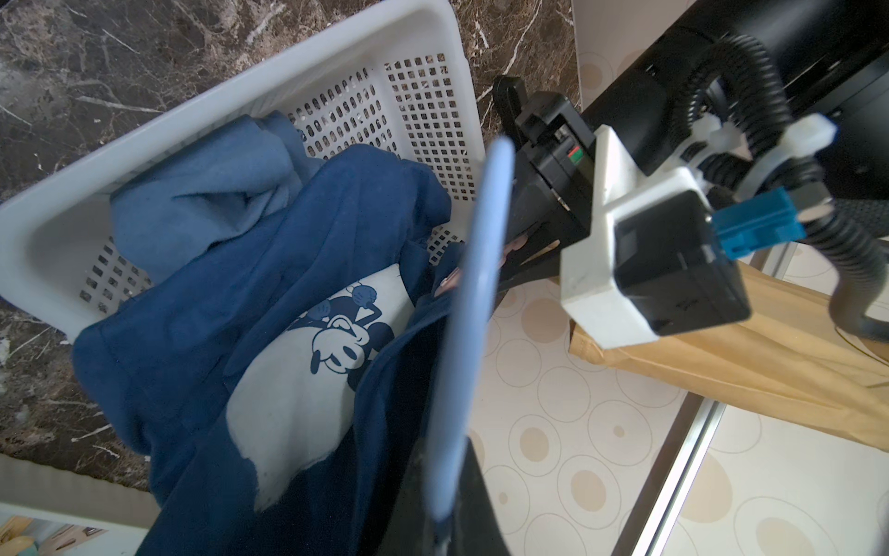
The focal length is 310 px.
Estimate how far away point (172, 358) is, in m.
0.193
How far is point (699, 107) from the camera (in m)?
0.139
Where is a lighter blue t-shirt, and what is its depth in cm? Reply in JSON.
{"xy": [202, 192], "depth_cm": 18.5}
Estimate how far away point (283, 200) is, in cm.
24.5
